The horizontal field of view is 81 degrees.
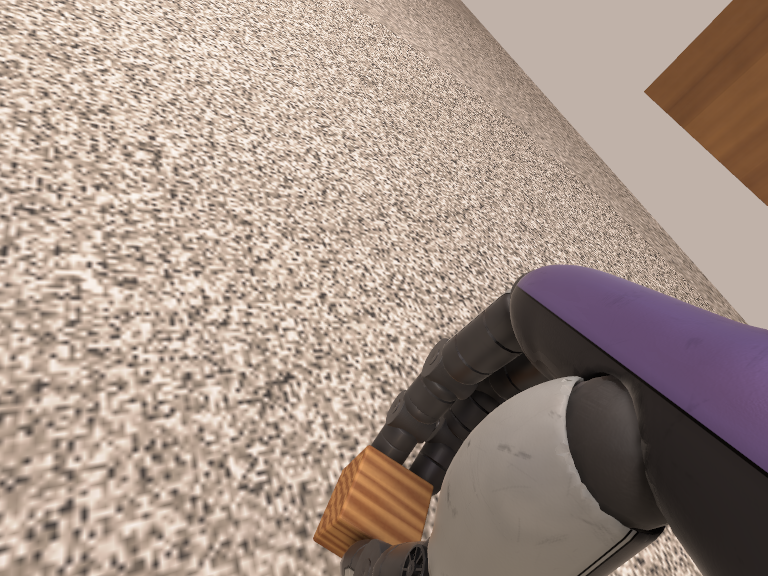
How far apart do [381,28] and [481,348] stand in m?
1.327

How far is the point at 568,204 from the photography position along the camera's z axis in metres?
1.171

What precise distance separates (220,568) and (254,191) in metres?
0.419

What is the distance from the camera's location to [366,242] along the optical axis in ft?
2.071

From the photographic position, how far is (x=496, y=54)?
75.17 inches

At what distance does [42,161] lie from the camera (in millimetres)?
446

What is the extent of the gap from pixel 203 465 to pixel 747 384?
35.6 cm

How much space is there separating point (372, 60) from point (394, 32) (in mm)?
327

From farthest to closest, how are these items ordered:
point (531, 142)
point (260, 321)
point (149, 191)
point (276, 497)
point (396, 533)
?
point (531, 142), point (149, 191), point (260, 321), point (276, 497), point (396, 533)

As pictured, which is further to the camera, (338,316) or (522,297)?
(338,316)

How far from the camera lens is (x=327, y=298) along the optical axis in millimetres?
526

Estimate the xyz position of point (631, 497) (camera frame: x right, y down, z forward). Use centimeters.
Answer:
(5.9, 5.0, 10.7)

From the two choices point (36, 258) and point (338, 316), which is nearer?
point (36, 258)

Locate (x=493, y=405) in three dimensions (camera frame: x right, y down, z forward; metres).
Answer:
(0.069, 0.074, 0.284)

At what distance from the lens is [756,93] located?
3.681 metres

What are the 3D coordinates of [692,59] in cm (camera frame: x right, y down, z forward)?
(278.8, -206.5, 406.4)

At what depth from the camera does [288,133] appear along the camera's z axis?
70.5 cm

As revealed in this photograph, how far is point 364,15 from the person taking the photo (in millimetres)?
1299

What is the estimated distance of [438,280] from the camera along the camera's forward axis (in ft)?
2.173

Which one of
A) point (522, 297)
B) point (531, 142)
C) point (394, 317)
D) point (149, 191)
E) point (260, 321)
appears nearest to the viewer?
point (522, 297)

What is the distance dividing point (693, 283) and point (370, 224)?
1.110 meters

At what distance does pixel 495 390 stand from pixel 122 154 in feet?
1.567
